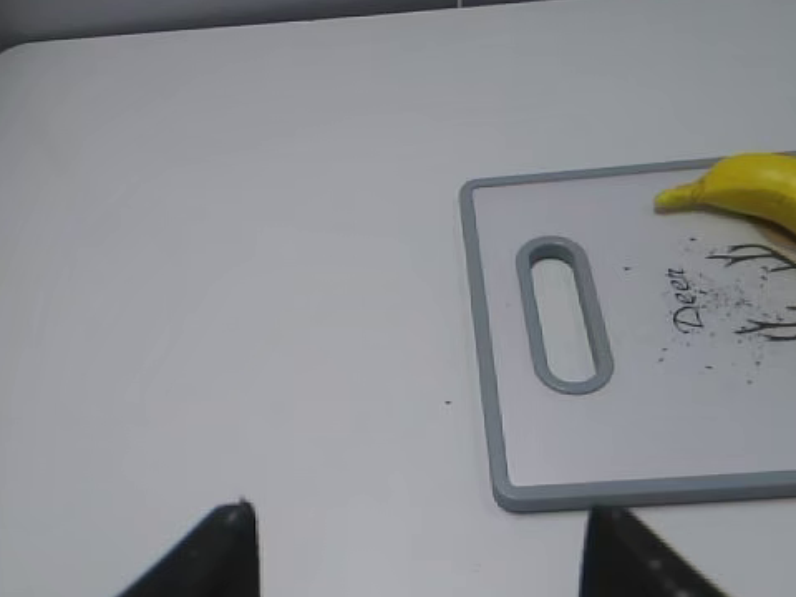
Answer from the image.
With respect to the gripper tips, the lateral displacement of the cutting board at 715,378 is 15 centimetres right.
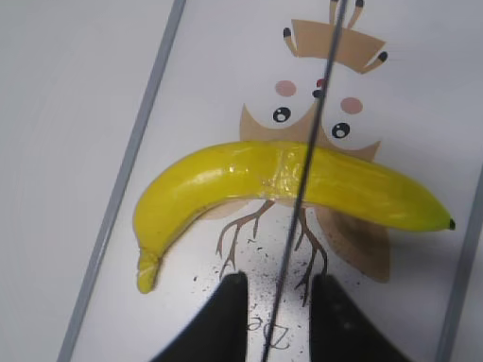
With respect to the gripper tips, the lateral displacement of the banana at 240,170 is 2 centimetres left.
